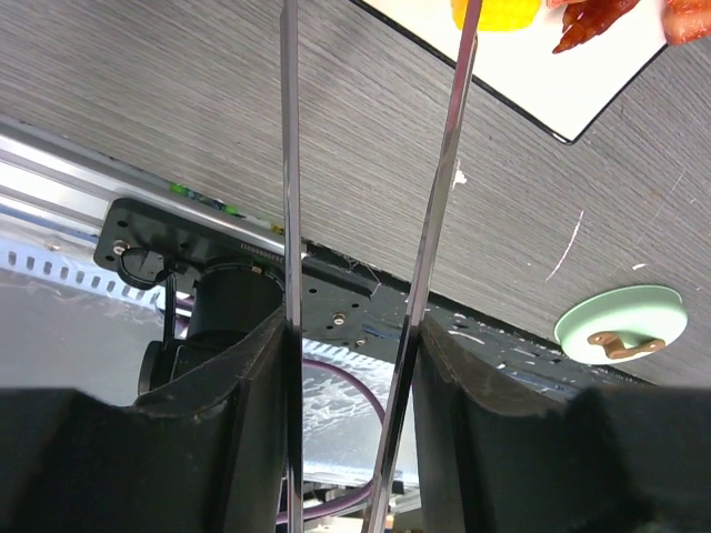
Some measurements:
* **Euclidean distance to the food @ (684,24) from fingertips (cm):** 18
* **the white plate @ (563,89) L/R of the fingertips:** right
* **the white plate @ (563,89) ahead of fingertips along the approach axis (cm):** 11
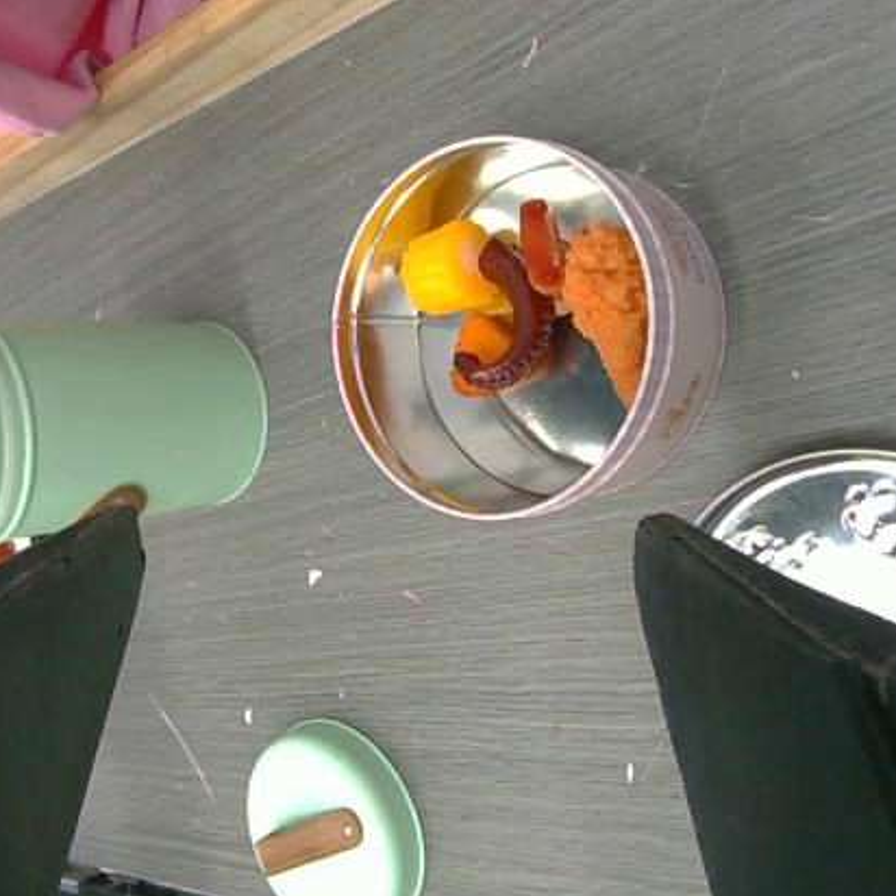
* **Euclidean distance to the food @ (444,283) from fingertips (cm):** 21
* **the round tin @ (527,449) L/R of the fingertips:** right
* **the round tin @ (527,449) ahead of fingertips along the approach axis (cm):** 14
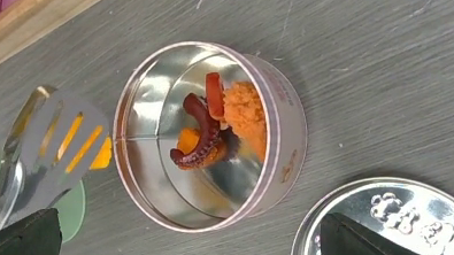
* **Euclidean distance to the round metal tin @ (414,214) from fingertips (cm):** 21
